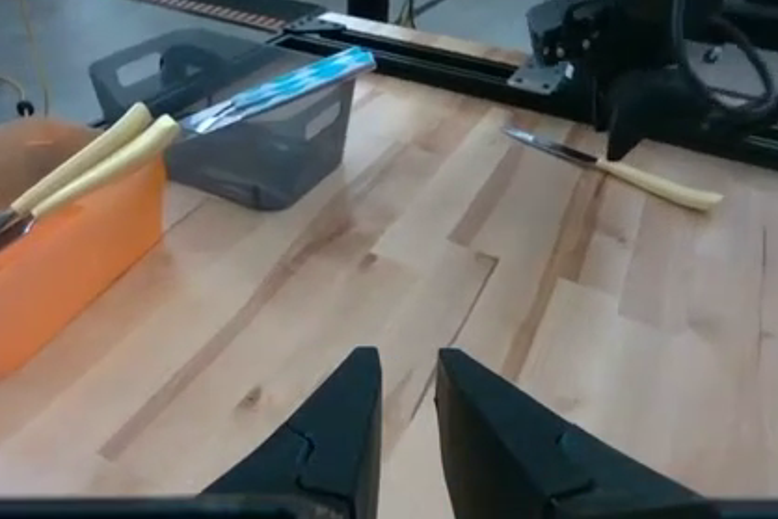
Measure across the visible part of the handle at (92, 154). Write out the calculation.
True size ≈ 10.6 cm
Edge pixels: (20, 213), (147, 110)
Size in pixels = √((147 − 20)² + (213 − 110)²) = 164 px
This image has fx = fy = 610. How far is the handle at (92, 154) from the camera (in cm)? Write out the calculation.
Depth = focal length × true size ÷ size in pixels = 610 × 10.6 ÷ 164 = 39.4 cm
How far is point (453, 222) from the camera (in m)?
0.484
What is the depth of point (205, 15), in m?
3.715
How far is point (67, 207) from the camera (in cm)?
39.0
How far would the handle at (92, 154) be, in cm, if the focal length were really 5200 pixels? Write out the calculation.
Depth = focal length × true size ÷ size in pixels = 5200 × 10.6 ÷ 164 = 336.1 cm
